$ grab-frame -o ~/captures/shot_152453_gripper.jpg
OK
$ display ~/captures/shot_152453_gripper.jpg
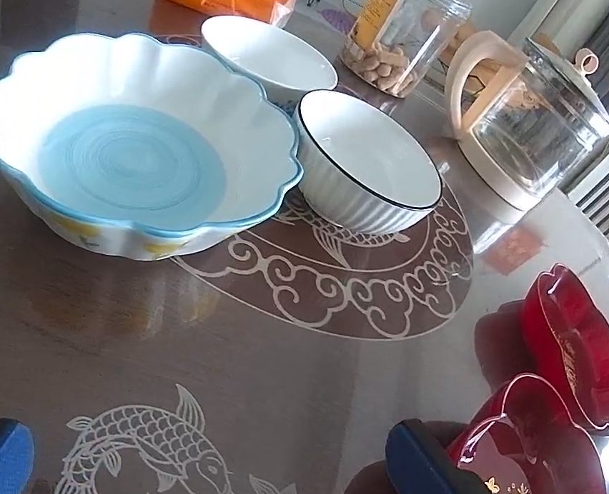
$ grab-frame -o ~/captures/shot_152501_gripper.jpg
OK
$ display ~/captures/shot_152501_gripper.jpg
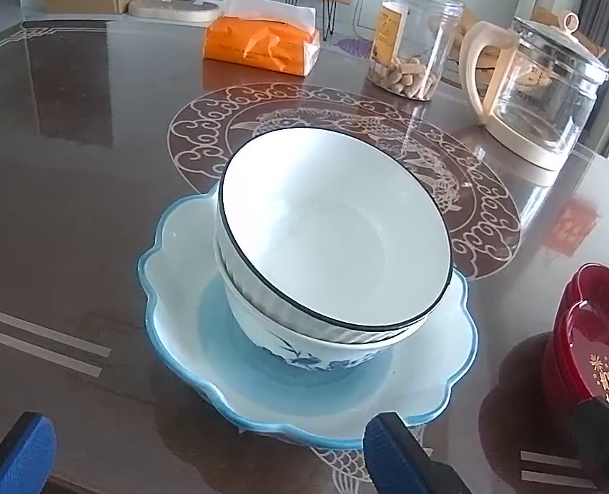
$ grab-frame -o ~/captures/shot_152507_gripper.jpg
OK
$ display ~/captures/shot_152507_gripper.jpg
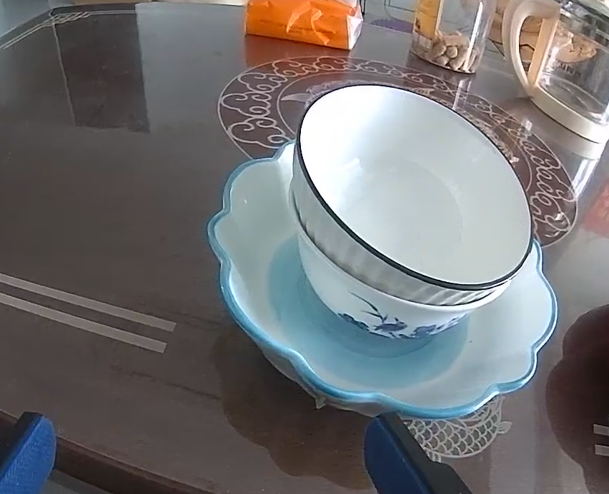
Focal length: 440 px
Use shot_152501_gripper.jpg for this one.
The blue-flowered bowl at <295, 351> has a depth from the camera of 7.4 inches.
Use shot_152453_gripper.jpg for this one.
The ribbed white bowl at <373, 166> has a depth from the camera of 12.8 inches.
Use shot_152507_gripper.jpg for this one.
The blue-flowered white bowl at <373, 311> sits 7.0 inches from the camera.
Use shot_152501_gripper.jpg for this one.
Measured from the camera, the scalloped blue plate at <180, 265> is 9.0 inches away.
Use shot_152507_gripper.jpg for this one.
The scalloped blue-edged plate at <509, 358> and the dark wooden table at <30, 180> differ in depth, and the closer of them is the scalloped blue-edged plate.
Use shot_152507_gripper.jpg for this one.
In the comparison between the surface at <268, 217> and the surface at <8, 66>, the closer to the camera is the surface at <268, 217>.
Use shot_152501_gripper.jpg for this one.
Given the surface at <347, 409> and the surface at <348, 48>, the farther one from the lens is the surface at <348, 48>.
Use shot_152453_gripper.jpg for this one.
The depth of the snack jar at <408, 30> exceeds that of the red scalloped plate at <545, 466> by 8.5 inches.
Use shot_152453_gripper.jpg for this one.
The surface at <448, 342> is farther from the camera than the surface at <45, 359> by 5.4 inches.
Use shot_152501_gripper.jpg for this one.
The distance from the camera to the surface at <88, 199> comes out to 12.0 inches.
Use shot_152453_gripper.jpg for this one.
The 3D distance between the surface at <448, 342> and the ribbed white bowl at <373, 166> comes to 5.4 inches.
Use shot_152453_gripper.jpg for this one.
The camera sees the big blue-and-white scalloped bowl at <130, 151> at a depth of 9.9 inches.
